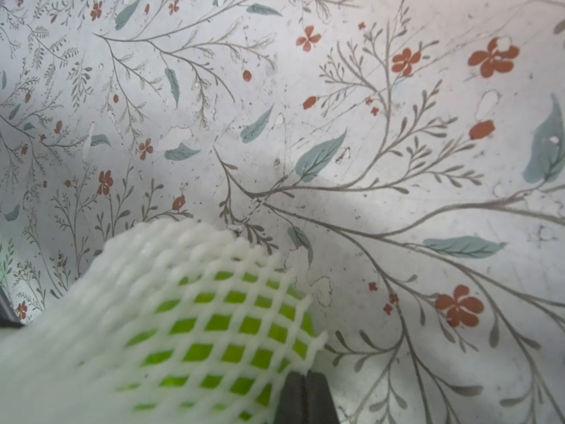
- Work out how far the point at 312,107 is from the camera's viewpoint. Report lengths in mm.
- 164 mm
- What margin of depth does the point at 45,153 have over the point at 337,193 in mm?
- 154 mm
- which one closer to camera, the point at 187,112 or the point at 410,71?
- the point at 410,71
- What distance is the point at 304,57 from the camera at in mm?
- 172 mm
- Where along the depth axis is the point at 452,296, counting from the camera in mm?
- 115 mm
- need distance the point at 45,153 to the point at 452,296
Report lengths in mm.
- 349 mm
